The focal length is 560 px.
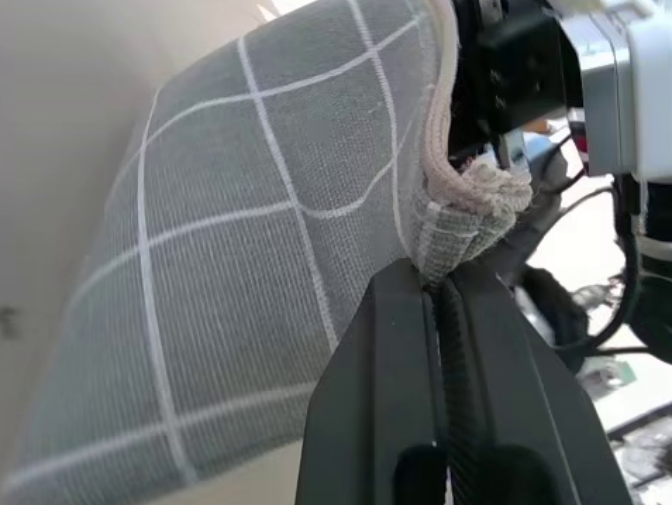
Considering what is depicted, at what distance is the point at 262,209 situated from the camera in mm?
126

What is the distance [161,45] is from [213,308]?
0.746 ft

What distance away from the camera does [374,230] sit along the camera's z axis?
4.65 inches

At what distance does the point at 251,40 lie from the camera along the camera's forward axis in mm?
167

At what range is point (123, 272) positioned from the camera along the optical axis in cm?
12.5

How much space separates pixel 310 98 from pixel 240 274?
56 mm

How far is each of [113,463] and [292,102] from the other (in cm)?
9.3

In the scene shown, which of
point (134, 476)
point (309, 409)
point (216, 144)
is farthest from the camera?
point (216, 144)

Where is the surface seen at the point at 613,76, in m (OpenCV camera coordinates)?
(0.082, -0.052, 0.156)

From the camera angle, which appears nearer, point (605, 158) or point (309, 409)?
point (309, 409)

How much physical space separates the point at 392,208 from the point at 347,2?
7.8 cm

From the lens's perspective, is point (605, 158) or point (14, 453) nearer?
point (14, 453)

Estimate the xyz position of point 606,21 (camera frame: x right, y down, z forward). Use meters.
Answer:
(0.081, -0.069, 0.158)

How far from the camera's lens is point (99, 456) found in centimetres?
10.3

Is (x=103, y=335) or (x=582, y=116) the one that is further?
(x=582, y=116)

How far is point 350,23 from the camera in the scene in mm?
157

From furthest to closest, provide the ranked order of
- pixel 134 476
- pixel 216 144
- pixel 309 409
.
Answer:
1. pixel 216 144
2. pixel 134 476
3. pixel 309 409

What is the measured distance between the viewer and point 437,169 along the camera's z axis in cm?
8.0

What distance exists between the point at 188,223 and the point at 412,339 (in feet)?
0.239

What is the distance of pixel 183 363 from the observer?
0.353 feet

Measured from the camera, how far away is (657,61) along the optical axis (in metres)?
0.152

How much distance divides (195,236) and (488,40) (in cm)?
10.7

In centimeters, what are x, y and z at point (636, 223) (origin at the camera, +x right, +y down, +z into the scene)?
(16.1, -1.5, 28.7)
